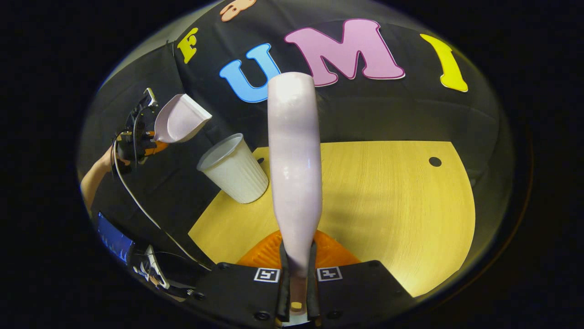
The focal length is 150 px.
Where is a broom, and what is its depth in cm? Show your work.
Position in the image: (295, 168)
Opposite edges: (270, 177), (321, 174)
Span in pixels = sqrt((321 - 270)^2 + (177 - 174)^2) = 51 px
Physical span: about 3.4 cm
Distance = focal length * physical span / span in pixels = 150 * 3.4 / 51 = 10.0 cm
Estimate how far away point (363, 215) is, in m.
0.32
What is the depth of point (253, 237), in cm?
38.6
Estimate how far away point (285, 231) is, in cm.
9.7
